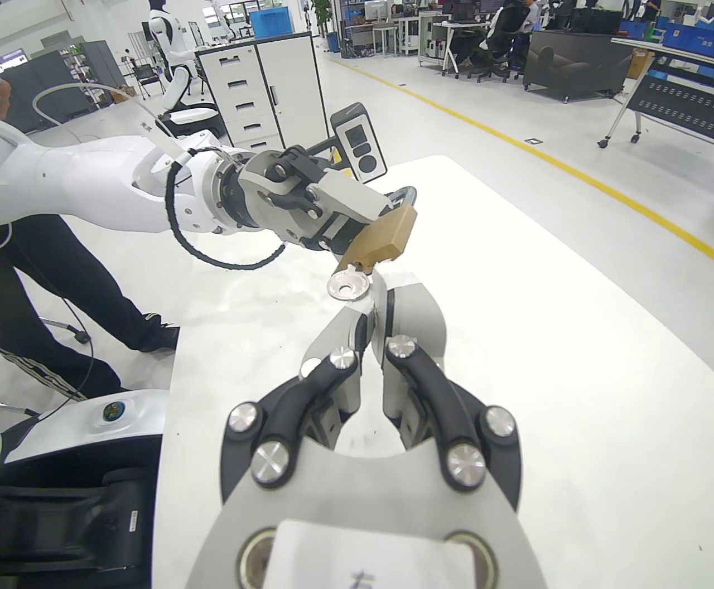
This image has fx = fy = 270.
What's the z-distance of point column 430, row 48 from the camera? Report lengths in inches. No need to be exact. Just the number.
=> 181
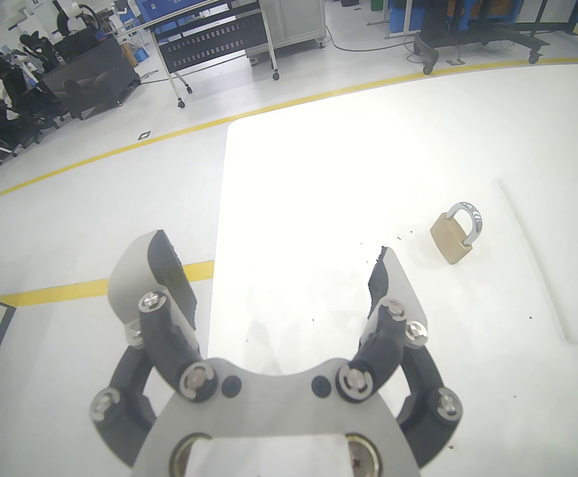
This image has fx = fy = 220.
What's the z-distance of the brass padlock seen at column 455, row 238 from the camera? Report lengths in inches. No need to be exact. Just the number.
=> 8
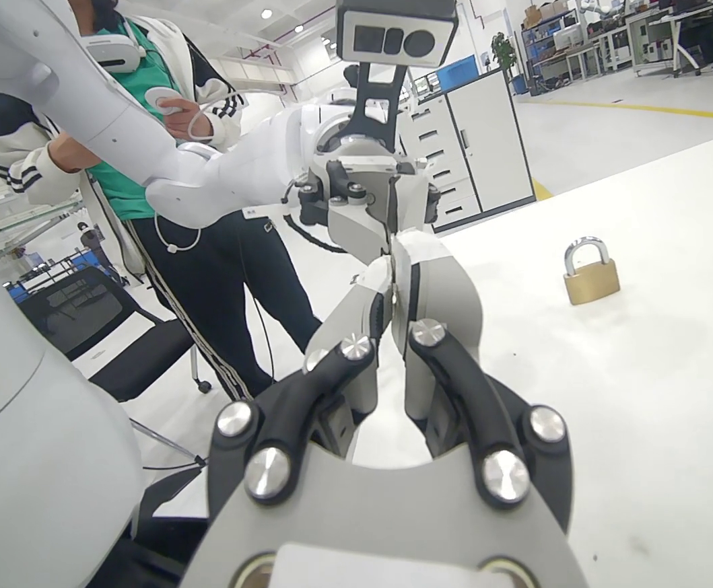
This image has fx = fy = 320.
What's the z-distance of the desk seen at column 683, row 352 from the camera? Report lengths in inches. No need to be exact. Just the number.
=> 8
